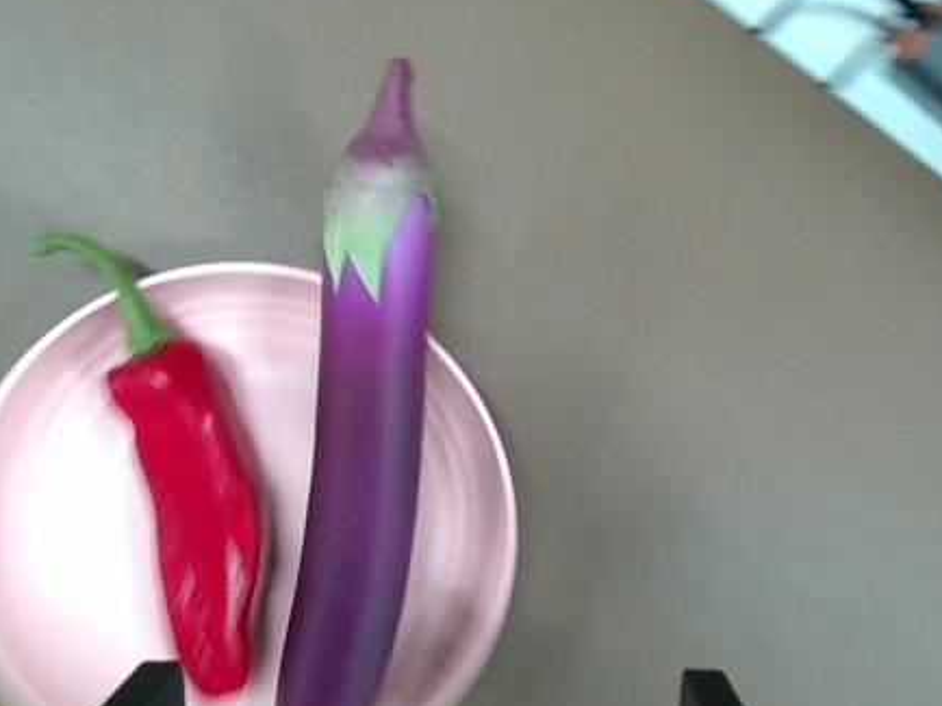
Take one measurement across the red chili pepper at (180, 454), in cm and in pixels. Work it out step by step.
Real size ≈ 15.4 cm
Opposite edges: (110, 253), (251, 657)
Size in pixels = √((251 − 110)² + (657 − 253)²) = 428 px
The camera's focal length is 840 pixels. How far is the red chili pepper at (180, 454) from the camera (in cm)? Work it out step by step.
Depth = focal length × real size / size in pixels = 840 × 15.4 / 428 = 30.2 cm
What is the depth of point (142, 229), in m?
0.32
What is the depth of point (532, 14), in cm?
33.5
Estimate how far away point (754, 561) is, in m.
0.37
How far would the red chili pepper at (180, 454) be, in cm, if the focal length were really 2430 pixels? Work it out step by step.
Depth = focal length × real size / size in pixels = 2430 × 15.4 / 428 = 87.4 cm
